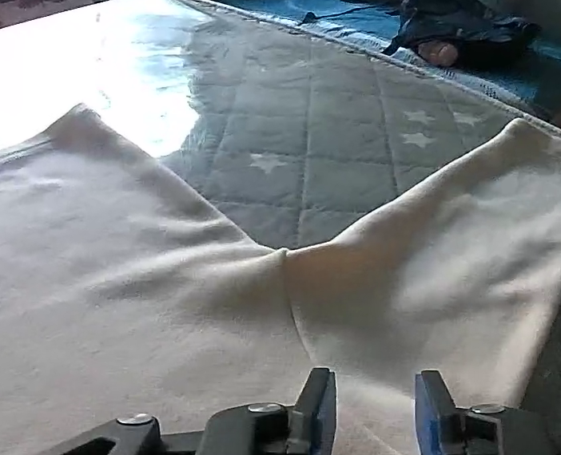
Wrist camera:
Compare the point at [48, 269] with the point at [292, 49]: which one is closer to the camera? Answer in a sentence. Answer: For the point at [48, 269] versus the point at [292, 49], closer to the camera is the point at [48, 269].
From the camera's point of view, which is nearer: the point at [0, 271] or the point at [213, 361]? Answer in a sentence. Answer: Between the point at [213, 361] and the point at [0, 271], the nearer to the camera turns out to be the point at [213, 361].
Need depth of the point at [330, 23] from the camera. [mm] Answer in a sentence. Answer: Along the camera's viewing axis, the point at [330, 23] is 1752mm out.
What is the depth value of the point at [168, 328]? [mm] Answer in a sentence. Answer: Along the camera's viewing axis, the point at [168, 328] is 218mm out.
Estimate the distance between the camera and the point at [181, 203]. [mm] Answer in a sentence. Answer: The range from the camera to the point at [181, 203] is 284mm.
